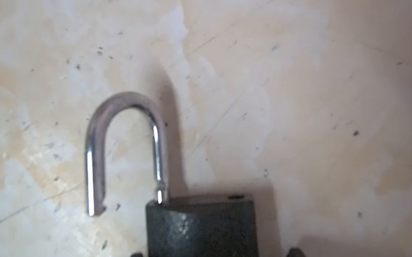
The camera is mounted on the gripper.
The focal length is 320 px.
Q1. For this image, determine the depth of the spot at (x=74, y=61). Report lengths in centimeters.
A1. Approximately 10.5 centimeters

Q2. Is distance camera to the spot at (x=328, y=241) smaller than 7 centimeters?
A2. No

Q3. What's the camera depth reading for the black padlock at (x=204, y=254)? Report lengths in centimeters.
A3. Approximately 9.2 centimeters

